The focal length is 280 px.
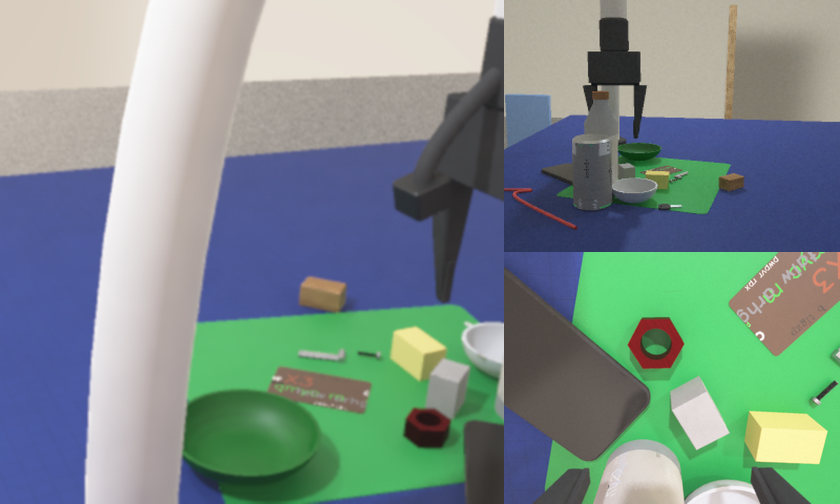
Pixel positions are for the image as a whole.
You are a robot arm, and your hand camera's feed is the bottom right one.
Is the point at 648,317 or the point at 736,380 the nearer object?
the point at 648,317

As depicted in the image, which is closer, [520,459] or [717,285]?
[717,285]

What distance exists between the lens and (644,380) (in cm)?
20.4

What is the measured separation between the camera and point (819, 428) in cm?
19.2

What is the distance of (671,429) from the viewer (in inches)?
8.51

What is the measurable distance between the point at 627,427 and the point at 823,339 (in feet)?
0.511

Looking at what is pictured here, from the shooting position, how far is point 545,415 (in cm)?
20.0

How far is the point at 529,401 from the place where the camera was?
0.197 meters

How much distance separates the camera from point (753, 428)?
201 mm

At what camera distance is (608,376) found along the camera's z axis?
193mm

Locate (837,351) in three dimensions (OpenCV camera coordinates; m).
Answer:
(0.118, -0.019, 0.198)

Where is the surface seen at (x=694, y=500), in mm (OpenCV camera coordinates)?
(17, 89, 203)

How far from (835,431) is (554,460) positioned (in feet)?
0.736

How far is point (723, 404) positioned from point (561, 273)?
146mm

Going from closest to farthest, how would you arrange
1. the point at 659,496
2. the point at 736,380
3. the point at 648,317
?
the point at 659,496 < the point at 648,317 < the point at 736,380

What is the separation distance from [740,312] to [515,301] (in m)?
0.148

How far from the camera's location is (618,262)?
0.180 meters
